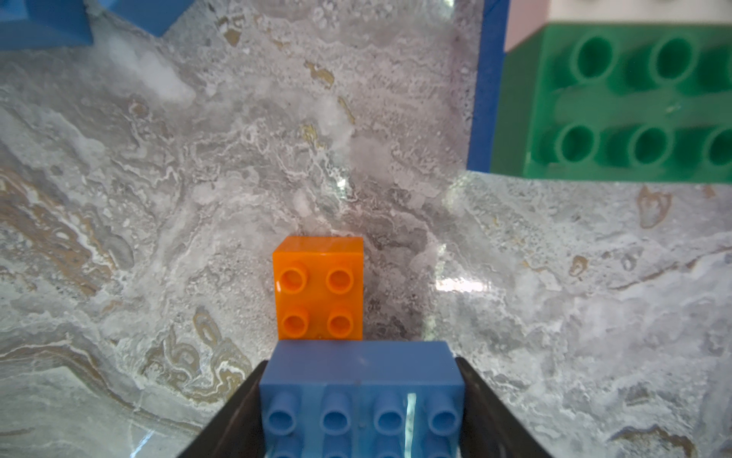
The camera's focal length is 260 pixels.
Question: If this photo were rotated a quarter turn clockwise, would the blue lego block at pixel x=354, y=398 end up below or above the blue brick at pixel x=153, y=15?
Answer: below

Question: Ranked by vertical place in the image, with rank 1 nearest the top edge, which of the blue brick at pixel x=153, y=15 or the blue lego block at pixel x=354, y=398 has the lower-numbered rank?
Answer: the blue brick

